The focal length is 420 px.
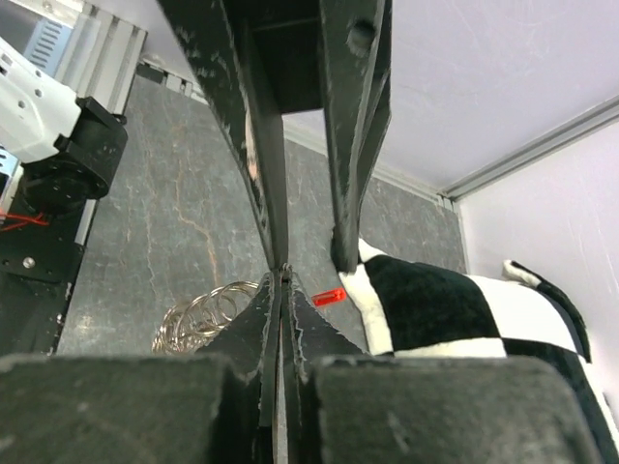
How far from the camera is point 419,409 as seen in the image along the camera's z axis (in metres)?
0.032

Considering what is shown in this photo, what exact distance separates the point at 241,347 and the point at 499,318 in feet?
1.848

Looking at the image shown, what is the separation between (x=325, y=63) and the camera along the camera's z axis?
128 mm

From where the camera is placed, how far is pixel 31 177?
372 mm

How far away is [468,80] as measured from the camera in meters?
0.706

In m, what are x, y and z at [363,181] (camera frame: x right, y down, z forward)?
(0.021, -0.020, 0.165)

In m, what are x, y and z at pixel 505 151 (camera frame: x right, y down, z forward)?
(0.395, -0.164, 0.867)

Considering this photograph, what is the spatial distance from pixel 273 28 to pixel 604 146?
803mm

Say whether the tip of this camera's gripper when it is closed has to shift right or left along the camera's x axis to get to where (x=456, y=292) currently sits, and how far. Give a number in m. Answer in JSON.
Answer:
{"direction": "right", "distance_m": 0.211}

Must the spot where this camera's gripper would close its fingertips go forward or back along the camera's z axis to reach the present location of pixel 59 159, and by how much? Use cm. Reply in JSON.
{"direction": "forward", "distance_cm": 19.6}

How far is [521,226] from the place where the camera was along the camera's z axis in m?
0.840

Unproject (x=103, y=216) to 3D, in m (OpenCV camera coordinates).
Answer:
(-0.248, -0.019, 0.486)

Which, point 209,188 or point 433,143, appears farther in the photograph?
point 433,143

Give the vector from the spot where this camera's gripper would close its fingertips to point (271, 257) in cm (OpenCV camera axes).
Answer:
(-0.4, -0.8, 0.2)

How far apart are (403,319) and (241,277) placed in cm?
23.7

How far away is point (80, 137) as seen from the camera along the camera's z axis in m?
0.358

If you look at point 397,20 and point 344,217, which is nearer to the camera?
point 344,217

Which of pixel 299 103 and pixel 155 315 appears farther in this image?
pixel 155 315

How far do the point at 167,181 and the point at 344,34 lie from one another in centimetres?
47.6

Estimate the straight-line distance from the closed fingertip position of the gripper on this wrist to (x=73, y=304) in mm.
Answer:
380

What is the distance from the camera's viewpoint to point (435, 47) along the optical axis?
64.8 cm

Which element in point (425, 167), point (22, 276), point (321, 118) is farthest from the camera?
point (425, 167)

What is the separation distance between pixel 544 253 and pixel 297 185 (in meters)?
0.478

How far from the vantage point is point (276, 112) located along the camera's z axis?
174mm

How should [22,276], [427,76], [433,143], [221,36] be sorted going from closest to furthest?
[221,36] → [22,276] → [427,76] → [433,143]

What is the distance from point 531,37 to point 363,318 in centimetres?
48.8

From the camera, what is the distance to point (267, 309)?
10.5cm
